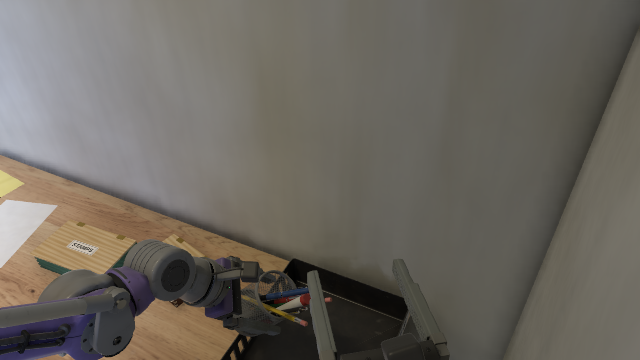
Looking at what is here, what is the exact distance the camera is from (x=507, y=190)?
28.07 inches

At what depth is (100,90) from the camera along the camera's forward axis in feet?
3.34

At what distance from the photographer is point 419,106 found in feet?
2.29

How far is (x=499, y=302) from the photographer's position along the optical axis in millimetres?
854

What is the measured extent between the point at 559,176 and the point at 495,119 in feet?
0.40

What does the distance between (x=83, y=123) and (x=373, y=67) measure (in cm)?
77.0

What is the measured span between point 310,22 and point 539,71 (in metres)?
0.32

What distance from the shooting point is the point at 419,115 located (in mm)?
706

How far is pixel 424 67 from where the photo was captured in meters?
0.66

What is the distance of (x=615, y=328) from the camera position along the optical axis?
0.30 metres

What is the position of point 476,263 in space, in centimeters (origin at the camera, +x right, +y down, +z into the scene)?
(27.3, 14.6, 82.4)

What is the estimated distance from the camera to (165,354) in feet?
2.87

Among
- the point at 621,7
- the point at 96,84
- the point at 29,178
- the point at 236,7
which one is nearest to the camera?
the point at 621,7

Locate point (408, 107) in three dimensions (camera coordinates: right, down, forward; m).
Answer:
(0.132, -0.108, 0.707)

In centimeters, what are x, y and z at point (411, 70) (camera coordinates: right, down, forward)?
(13.0, -15.5, 67.1)

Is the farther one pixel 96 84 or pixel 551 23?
pixel 96 84

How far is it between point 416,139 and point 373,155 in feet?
0.28

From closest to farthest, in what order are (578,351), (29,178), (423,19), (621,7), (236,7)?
1. (578,351)
2. (621,7)
3. (423,19)
4. (236,7)
5. (29,178)

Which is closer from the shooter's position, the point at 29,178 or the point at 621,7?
the point at 621,7

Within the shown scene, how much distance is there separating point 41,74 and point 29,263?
429 mm

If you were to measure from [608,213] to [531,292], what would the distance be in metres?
0.42

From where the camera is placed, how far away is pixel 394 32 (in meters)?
0.65

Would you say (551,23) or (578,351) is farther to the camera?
(551,23)
